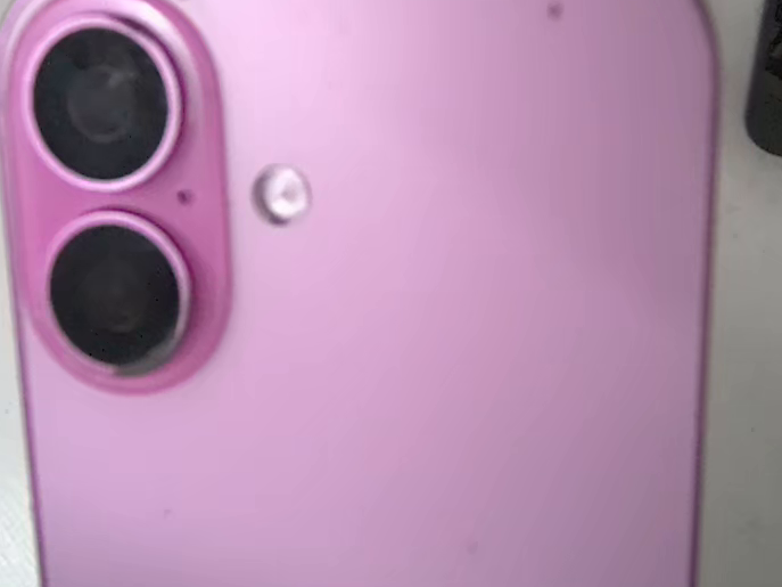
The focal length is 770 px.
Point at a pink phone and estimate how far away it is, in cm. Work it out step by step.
Position in the image: (360, 172)
Opposite edges: (28, 428), (702, 409)
Size in pixels = √((702 - 28)² + (428 - 409)²) = 674 px
Physical size ≈ 6.6 cm
Distance = focal length · physical size / size in pixels = 770 · 6.6 / 674 = 7.5 cm
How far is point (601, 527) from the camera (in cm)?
7.3
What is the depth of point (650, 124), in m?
0.07
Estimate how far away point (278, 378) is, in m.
0.07
